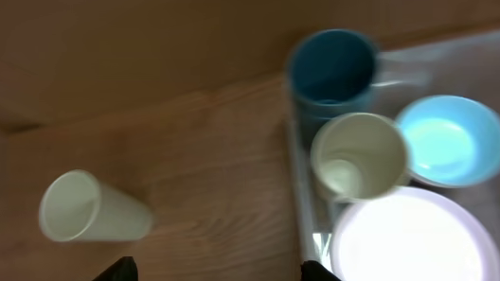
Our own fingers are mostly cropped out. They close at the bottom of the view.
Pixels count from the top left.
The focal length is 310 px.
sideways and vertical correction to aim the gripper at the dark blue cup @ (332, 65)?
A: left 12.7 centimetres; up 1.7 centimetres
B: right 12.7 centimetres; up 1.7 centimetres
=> B: right 12.7 centimetres; up 1.7 centimetres
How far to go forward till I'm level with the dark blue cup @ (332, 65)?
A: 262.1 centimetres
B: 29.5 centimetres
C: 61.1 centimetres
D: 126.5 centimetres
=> B: 29.5 centimetres
